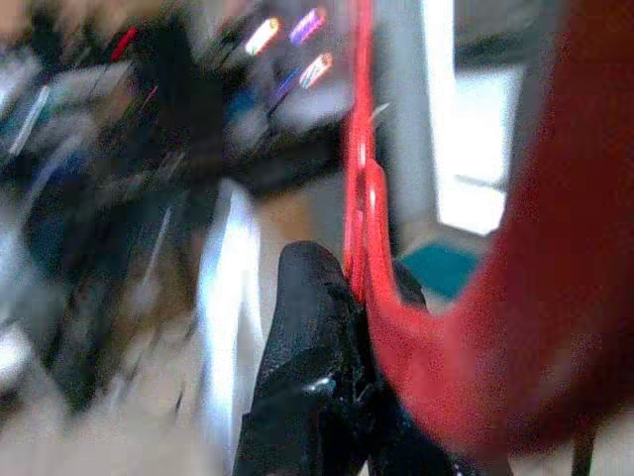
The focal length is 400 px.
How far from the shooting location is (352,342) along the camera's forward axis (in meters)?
0.070

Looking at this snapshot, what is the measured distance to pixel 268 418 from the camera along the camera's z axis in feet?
0.198

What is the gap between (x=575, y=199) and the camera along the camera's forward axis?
0.165 ft

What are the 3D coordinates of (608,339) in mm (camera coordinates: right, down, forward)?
(38, 14, 51)

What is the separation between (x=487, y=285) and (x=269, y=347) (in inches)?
1.43

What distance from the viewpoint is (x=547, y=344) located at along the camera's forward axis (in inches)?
2.09

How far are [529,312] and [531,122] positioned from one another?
2.6 cm

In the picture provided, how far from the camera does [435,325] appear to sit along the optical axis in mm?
64

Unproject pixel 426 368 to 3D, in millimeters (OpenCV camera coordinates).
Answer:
(18, 22, 64)

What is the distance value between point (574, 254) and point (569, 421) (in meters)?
0.024

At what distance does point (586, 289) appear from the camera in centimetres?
5.0

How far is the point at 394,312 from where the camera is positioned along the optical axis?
0.070 metres

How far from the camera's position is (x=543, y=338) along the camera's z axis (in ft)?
0.175

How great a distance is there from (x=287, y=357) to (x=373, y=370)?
15 mm

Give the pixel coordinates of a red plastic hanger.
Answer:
(362,239)
